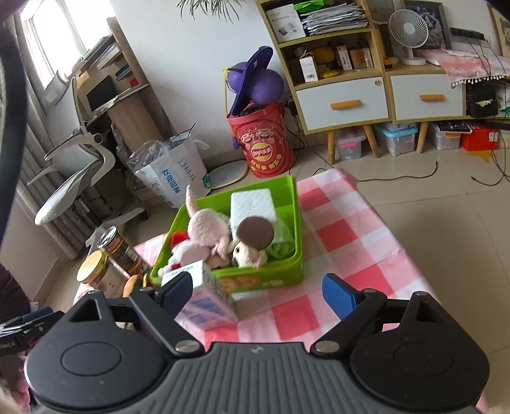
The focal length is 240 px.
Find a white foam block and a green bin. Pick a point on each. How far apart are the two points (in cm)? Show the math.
White foam block: pixel (251, 205), depth: about 38.9 cm
Green bin: pixel (295, 204), depth: about 37.3 cm
Offset across the image: about 6.9 cm
Depth offset = 38.9 - 37.3 = 1.6 cm
Total distance = sqrt(offset across the image^2 + depth offset^2) = sqrt(6.9^2 + 1.6^2) = 7.1 cm
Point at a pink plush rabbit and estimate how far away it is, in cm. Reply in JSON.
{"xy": [207, 228], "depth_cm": 37.4}
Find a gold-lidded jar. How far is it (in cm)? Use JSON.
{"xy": [95, 270], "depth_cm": 38.3}
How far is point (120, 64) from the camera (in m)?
1.133
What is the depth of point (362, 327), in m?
0.065
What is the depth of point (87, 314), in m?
0.068
